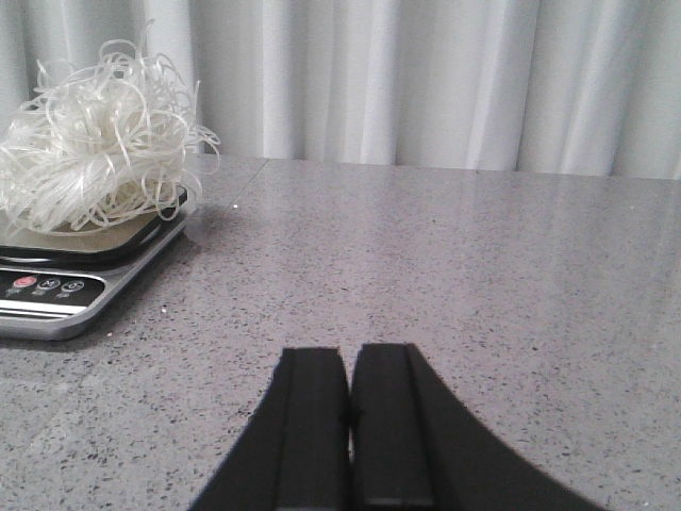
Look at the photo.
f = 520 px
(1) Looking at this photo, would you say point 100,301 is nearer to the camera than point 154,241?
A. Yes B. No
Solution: A
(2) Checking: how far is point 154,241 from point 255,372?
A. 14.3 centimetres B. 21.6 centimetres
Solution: A
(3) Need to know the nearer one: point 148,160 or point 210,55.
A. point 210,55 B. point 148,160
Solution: B
